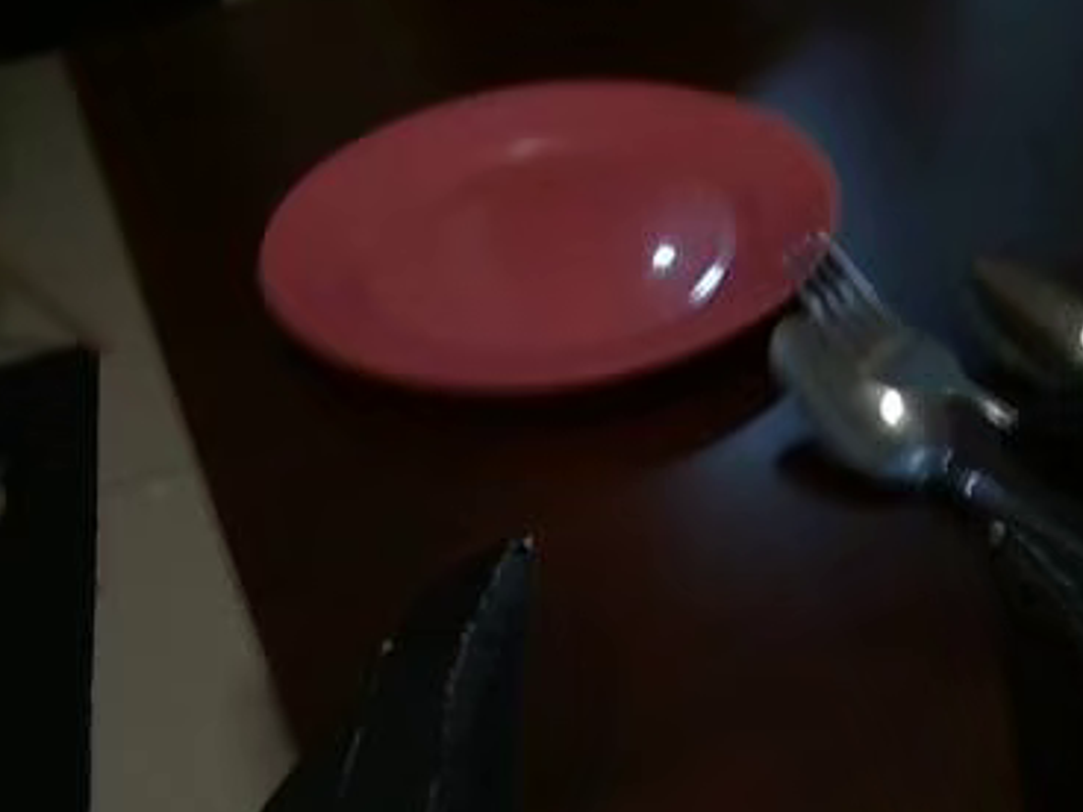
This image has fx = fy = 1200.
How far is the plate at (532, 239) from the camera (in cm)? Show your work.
True size ≈ 20.7 cm
Edges: (261, 267), (838, 209)
Size in pixels = √((838 - 261)² + (267 - 209)²) = 580 px
Depth = focal length · true size / size in pixels = 1200 · 20.7 / 580 = 42.8 cm
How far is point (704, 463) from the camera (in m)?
0.356
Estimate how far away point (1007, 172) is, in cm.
47.2
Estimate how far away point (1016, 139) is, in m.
0.491
